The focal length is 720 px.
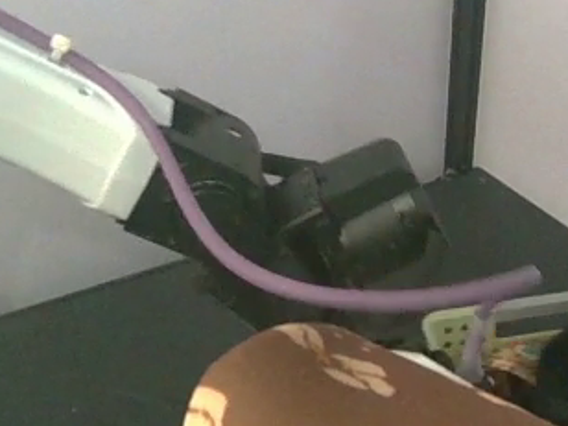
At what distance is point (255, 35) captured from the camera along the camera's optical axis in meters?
0.81

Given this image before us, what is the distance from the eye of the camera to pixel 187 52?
0.79 meters

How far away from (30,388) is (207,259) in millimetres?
396

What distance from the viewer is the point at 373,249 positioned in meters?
0.38

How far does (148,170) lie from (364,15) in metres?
0.56

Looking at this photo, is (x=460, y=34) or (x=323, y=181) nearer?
(x=323, y=181)

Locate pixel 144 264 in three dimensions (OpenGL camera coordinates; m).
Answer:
(-0.165, -0.063, -0.873)

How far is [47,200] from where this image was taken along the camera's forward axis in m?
0.79

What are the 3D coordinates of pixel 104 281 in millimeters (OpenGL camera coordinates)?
(-210, -81, -858)

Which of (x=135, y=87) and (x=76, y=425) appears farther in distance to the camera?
(x=76, y=425)

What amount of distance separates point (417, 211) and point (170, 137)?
13.2cm

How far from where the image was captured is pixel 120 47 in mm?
755

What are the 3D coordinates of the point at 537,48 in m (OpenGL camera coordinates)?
(0.288, 0.186, -0.820)

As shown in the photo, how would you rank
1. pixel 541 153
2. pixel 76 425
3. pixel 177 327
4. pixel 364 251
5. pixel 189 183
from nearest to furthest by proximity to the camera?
pixel 189 183
pixel 364 251
pixel 76 425
pixel 177 327
pixel 541 153

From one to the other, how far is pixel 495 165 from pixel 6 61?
0.74 metres

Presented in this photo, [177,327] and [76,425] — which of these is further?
[177,327]

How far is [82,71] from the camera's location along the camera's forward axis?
345 mm

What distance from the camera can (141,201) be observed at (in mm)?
353

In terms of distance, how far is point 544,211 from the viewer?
86.9cm

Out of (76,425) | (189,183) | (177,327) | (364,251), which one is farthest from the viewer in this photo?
(177,327)

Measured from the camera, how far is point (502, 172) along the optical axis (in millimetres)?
939

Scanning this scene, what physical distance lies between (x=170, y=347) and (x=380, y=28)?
442mm

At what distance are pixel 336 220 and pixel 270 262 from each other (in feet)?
0.14
